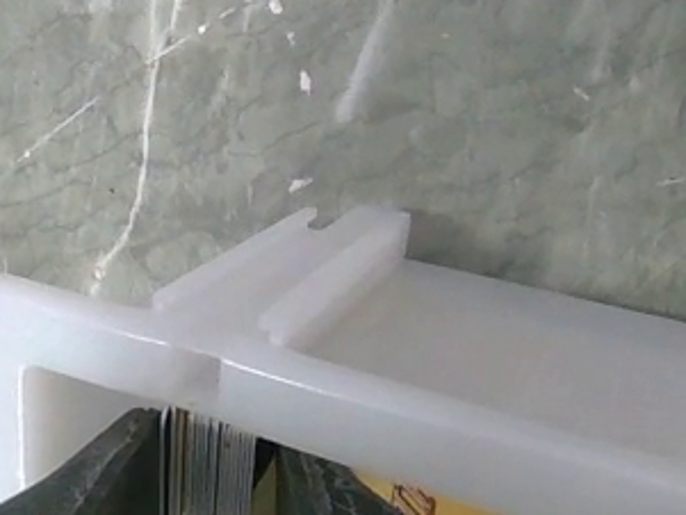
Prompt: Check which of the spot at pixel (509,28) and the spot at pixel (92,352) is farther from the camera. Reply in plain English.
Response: the spot at pixel (509,28)

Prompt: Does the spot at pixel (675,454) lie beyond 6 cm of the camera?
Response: Yes

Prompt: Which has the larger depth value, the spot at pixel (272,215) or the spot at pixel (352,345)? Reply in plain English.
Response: The spot at pixel (272,215) is further.

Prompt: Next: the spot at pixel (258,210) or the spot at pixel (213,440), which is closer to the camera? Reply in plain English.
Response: Pretty sure it's the spot at pixel (213,440).

